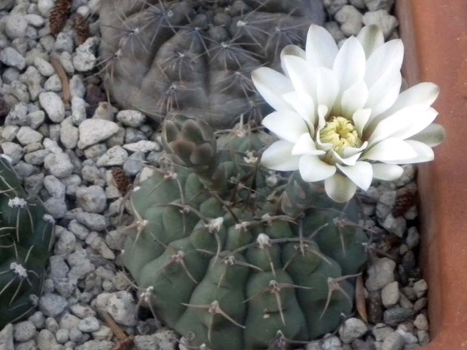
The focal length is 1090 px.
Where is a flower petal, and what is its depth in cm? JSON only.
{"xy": [415, 97], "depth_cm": 26.7}
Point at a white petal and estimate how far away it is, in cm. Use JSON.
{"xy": [396, 123], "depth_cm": 25.8}
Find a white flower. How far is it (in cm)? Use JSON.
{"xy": [347, 112], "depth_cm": 26.8}
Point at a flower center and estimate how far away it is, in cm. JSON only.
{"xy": [340, 135], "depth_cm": 26.5}
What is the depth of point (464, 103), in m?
0.326
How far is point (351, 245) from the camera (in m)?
0.316
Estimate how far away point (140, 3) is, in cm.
37.3
